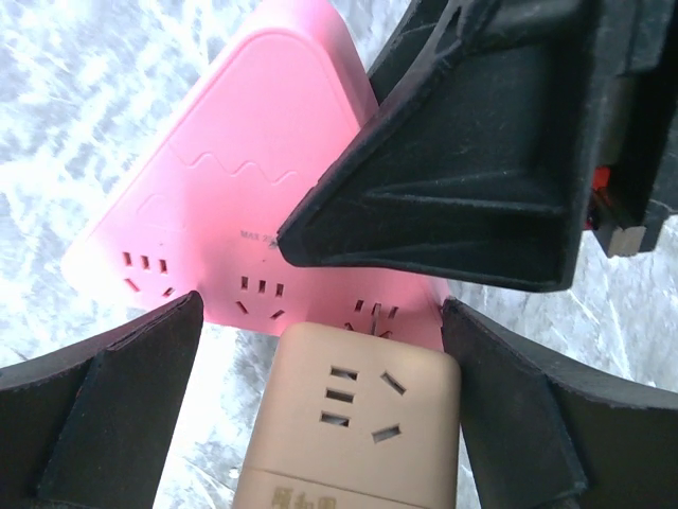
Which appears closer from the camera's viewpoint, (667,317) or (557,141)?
(557,141)

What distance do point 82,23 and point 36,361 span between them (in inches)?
9.36

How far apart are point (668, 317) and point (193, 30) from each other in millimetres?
334

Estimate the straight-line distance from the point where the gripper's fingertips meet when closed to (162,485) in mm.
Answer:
154

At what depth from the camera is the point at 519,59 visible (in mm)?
79

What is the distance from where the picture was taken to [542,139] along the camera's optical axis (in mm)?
89

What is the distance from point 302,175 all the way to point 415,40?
0.167ft

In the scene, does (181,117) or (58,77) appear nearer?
(181,117)

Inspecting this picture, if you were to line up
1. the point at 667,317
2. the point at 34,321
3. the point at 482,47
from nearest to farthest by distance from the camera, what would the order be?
the point at 482,47, the point at 34,321, the point at 667,317

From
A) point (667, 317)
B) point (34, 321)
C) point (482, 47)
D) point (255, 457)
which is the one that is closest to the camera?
point (482, 47)

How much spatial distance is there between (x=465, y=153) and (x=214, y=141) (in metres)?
0.064

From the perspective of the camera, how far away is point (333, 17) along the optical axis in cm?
9.8

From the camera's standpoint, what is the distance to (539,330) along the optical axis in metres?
0.241

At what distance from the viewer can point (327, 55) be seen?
9.3 cm

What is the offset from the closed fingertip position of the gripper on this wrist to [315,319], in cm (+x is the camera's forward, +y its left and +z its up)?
(0.7, 0.3, -0.6)

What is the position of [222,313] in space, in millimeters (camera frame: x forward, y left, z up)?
(160, 44, -22)

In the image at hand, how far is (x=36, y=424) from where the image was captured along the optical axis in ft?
0.222

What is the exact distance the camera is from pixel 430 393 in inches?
4.20

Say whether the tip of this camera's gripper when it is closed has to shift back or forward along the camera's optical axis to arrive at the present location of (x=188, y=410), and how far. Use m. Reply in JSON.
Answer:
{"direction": "forward", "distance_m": 0.075}

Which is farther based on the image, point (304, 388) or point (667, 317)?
point (667, 317)

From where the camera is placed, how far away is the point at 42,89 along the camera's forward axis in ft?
0.773

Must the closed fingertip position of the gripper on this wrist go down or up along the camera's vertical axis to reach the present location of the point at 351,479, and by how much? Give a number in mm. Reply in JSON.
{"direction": "down", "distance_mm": 33}

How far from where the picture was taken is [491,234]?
10.8 centimetres

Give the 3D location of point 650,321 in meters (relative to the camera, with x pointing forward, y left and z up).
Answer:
(0.246, -0.188, -0.039)

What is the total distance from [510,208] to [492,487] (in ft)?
0.224

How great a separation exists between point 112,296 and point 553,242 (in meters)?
0.154

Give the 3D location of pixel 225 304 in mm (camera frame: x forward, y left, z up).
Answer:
(156, 42, -18)
